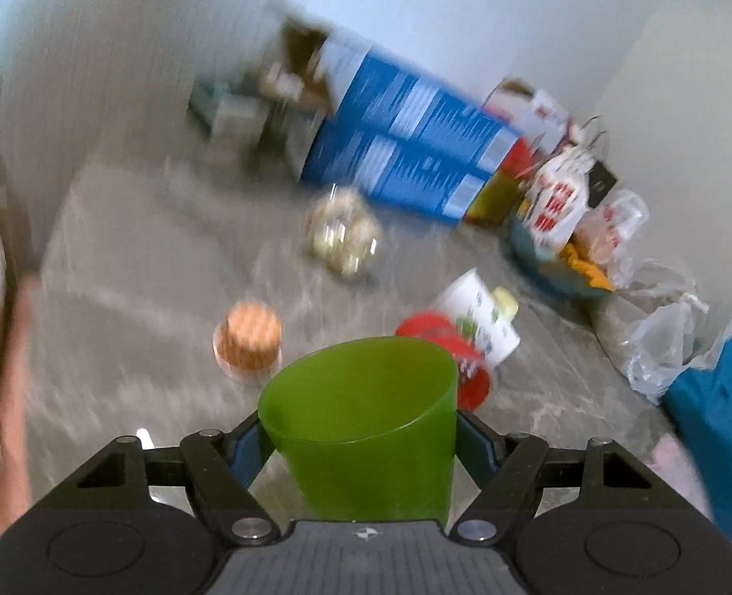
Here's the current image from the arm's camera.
camera depth of point x=311, y=490: 0.12 m
point x=589, y=304 camera range: 0.65 m
point x=257, y=232 distance from lens: 0.37 m
point x=516, y=51 depth (from camera): 0.72 m
point-to-point distance point x=516, y=51–point x=439, y=460: 0.95 m
d_depth(point x=505, y=400, point x=439, y=460): 0.23 m
camera-to-point x=302, y=286 distance: 0.34 m
